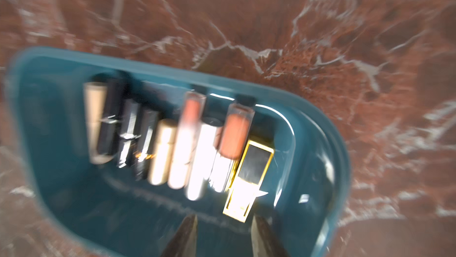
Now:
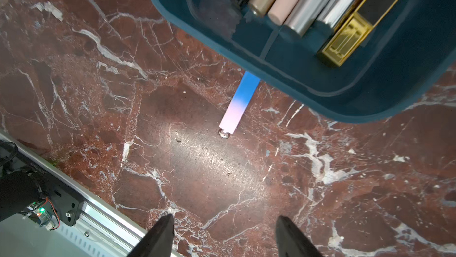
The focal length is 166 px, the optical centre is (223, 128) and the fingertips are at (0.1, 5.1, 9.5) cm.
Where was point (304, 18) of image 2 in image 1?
[198, 183]
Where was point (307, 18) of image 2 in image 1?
[202, 181]
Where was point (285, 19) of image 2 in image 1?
[184, 184]
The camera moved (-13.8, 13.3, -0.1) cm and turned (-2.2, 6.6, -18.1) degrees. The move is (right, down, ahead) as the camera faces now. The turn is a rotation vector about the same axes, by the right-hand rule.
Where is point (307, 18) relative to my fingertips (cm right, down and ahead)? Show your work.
Match in image 1: (202, 181)
Lens distortion: small
Without the rotation = (202, 181) rotated by (2.2, -6.6, 18.1) degrees = (168, 163)
Parallax in y = 163 - 18 = 145 px
Pixels from centre = 163 - 128 = 35 px
Depth = (focal length × move down - pixels from centre × move ahead) / parallax = (166 × 13.3 - 35 × (-0.1)) / 145 = (2207.8 - (-3.5)) / 145 = 2211.3 / 145 = 15.3 cm
Right of the camera ≈ 7.9 cm
Down from the camera ≈ -9.5 cm
Offset = (right, down, depth) - fingertips = (7.9, -9.5, 15.3) - (0.1, 5.1, 9.5) = (7.8, -14.6, 5.8) cm
If I closed now, would that point be between the fingertips? no
